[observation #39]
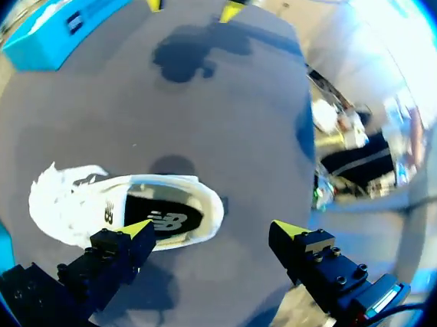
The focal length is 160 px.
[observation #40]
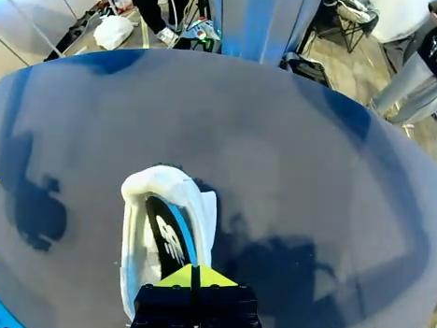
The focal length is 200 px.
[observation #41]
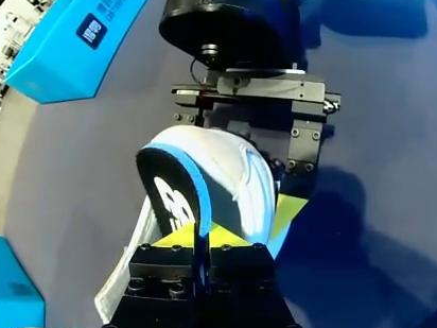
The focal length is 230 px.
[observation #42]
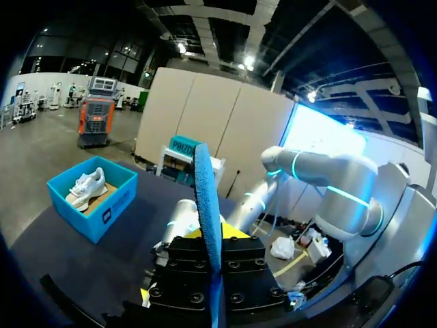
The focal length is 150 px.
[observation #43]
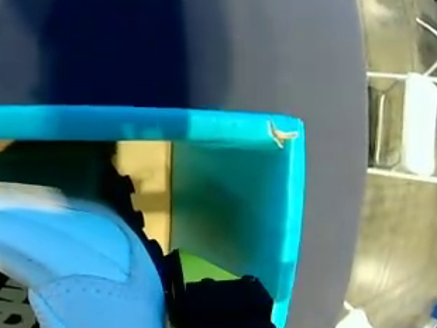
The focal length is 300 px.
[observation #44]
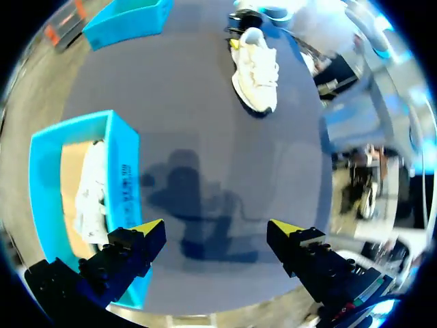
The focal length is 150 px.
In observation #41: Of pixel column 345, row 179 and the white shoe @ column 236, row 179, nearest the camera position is the white shoe @ column 236, row 179.
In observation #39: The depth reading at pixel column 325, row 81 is 170.1 cm.
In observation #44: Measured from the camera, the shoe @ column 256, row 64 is 27.3 cm away.
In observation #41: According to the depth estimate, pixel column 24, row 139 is 45.1 cm from the camera.
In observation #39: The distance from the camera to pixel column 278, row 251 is 8.7 cm.
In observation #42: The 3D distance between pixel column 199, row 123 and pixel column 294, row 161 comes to 193.9 cm.
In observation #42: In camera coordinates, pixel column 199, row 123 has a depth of 215.5 cm.
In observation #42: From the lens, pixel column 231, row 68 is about 583.5 cm away.
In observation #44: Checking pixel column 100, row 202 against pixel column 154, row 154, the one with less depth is pixel column 100, row 202.
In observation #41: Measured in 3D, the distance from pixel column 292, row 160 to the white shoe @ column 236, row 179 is 4.8 cm.
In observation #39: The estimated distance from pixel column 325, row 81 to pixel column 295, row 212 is 232.2 cm.
